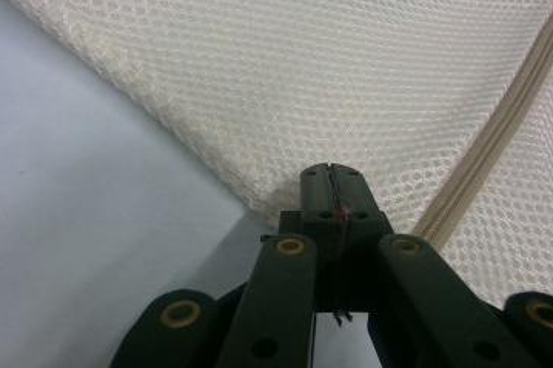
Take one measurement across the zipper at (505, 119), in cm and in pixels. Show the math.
True span ~ 1.2 cm
Opposite edges: (494, 112), (517, 127)
Span in pixels = sqrt((517 - 494)**2 + (127 - 112)**2) = 27 px
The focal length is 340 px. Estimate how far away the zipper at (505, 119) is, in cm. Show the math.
Depth = focal length * true span / span in pixels = 340 * 1.2 / 27 = 15.1 cm
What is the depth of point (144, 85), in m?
0.11
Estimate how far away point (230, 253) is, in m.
0.10
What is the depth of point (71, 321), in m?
0.09
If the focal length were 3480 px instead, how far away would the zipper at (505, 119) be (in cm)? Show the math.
Depth = focal length * true span / span in pixels = 3480 * 1.2 / 27 = 154.7 cm
